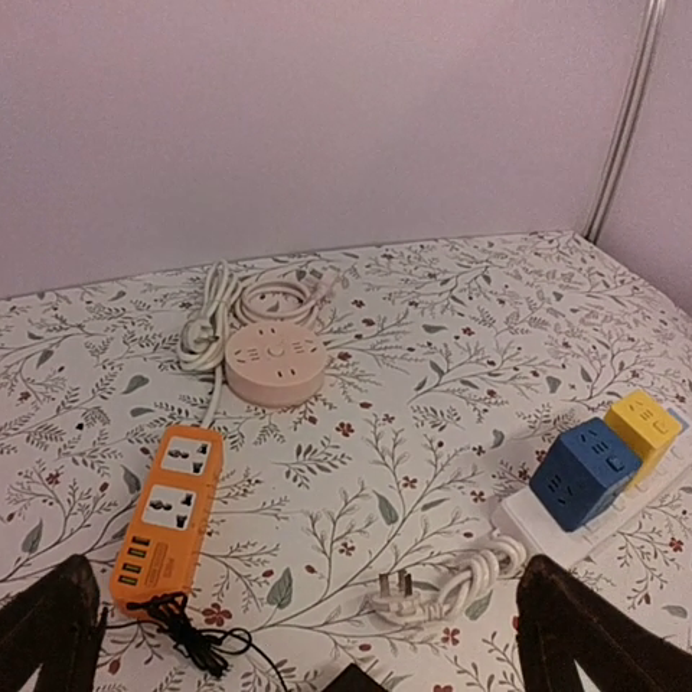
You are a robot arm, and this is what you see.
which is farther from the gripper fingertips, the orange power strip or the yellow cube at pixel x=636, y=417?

the yellow cube

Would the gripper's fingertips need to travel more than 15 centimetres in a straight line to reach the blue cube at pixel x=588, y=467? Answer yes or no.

yes

